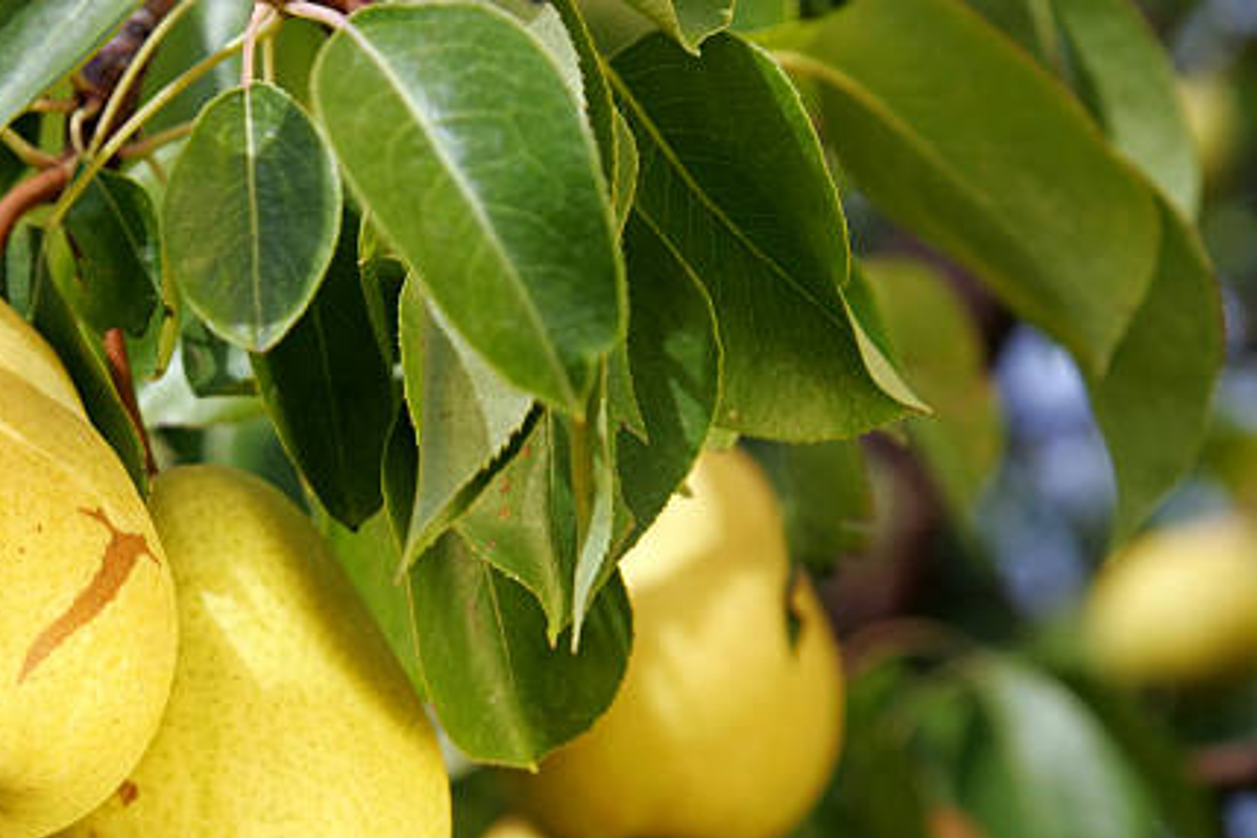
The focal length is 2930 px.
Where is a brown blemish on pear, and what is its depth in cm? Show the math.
Position in the image: (92, 590)
Opposite edges: (21, 681), (133, 531)
Apparent size = √((133 − 21)² + (681 − 531)²) = 187 px
Actual size ≈ 2.6 cm
Distance = focal length × actual size / apparent size = 2930 × 2.6 / 187 = 40.7 cm
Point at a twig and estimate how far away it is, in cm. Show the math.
Position in the image: (127, 394)
Opposite edges: (109, 329), (153, 476)
Apparent size = √((153 − 109)² + (476 − 329)²) = 153 px
Actual size ≈ 2.5 cm
Distance = focal length × actual size / apparent size = 2930 × 2.5 / 153 = 47.9 cm
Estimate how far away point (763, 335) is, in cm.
45.2
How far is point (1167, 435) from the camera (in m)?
0.583
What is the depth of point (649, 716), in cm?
58.7
